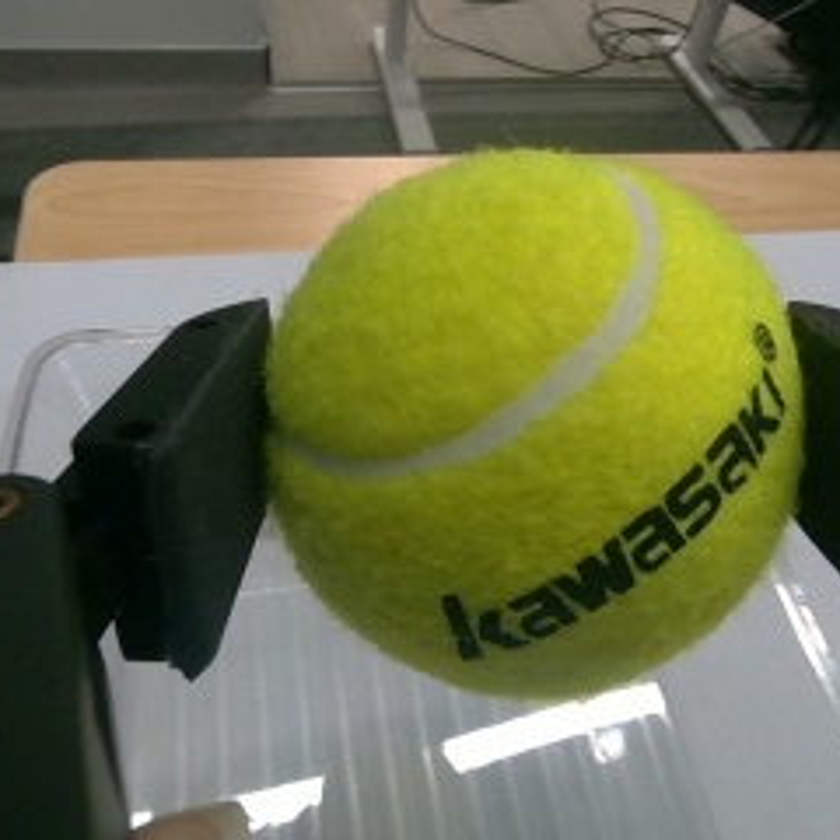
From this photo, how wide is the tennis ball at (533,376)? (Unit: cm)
6.6 centimetres
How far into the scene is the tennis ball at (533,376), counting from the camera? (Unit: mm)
80 millimetres
